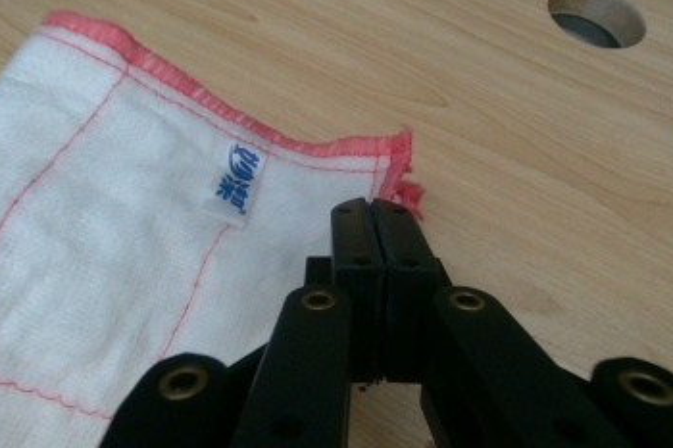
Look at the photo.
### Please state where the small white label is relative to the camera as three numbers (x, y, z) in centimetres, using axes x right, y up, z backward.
(-3.3, 0.5, -14.3)

